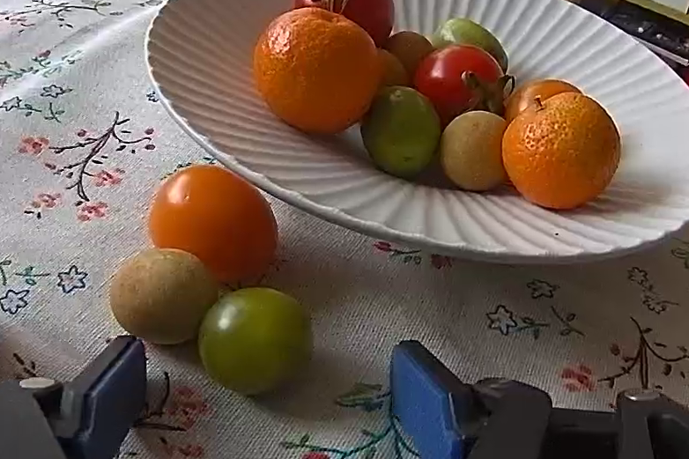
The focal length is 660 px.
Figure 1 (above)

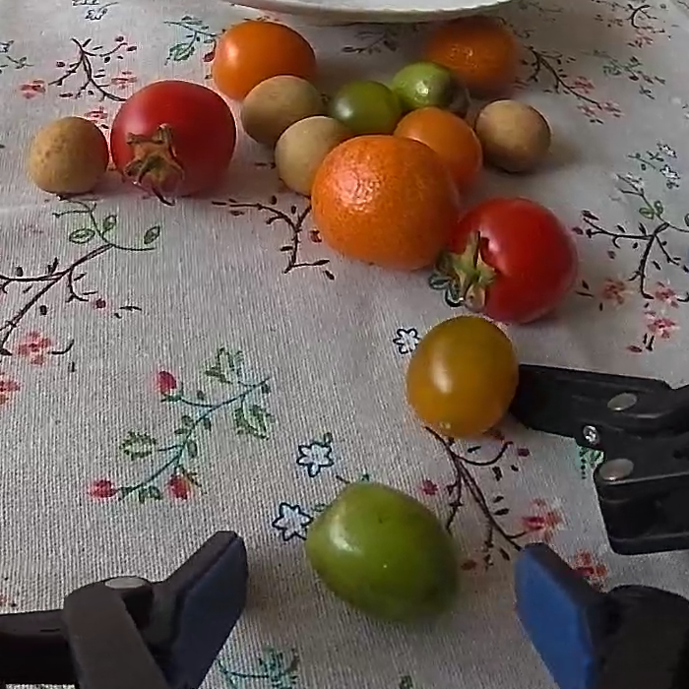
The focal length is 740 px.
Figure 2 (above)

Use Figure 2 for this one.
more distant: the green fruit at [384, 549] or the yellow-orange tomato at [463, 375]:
yellow-orange tomato
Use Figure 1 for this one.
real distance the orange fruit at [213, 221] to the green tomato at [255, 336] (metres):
0.039
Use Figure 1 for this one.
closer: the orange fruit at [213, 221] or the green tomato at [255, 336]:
green tomato
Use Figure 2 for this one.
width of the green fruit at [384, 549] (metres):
0.033
